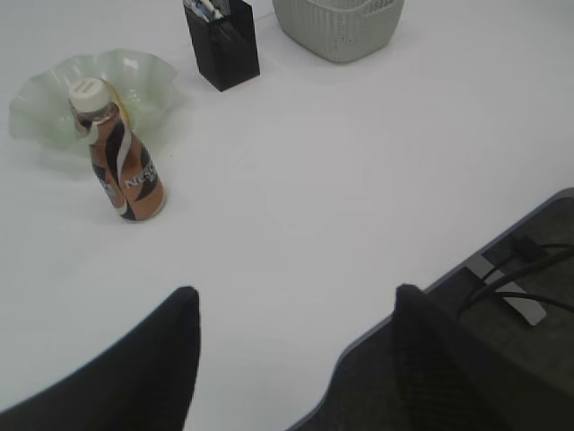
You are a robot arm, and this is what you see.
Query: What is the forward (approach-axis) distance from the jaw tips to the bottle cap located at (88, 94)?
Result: About 11.7 inches
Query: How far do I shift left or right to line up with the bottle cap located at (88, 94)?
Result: Left 7.1 inches
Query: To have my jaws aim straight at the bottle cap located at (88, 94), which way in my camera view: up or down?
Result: Up
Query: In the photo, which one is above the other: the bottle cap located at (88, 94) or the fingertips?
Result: The bottle cap located at (88, 94)
